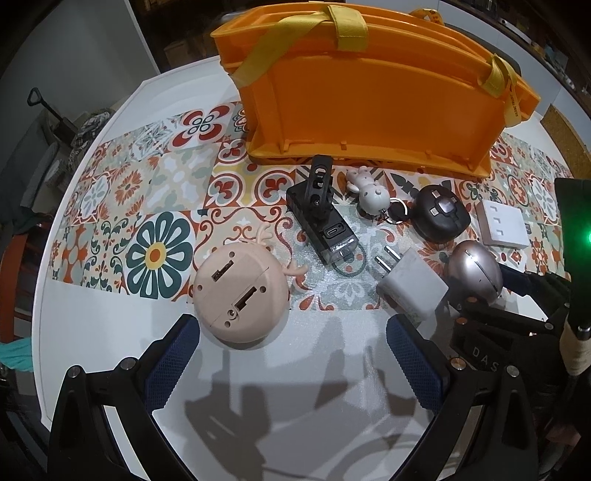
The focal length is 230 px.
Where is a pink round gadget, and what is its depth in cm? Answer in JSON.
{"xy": [241, 284], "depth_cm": 14.4}
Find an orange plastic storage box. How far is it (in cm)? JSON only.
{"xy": [351, 82], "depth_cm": 13.3}
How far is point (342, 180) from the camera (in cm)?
21.0
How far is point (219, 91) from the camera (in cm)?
30.6
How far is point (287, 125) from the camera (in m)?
0.19
